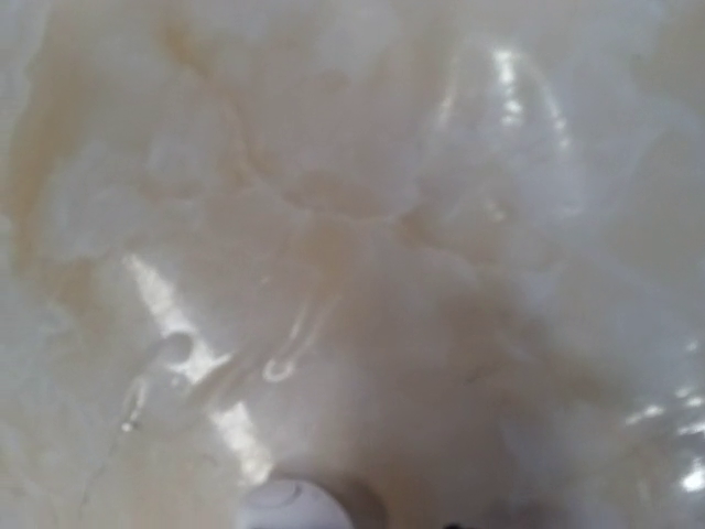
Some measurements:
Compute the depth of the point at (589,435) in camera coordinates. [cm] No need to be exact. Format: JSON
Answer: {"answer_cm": 9}
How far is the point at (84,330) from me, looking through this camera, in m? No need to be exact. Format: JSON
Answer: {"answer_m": 0.12}
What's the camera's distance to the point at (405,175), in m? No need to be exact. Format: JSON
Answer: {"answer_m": 0.10}
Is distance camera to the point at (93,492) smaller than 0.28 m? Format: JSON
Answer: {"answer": true}
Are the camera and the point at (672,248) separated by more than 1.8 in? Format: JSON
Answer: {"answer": true}
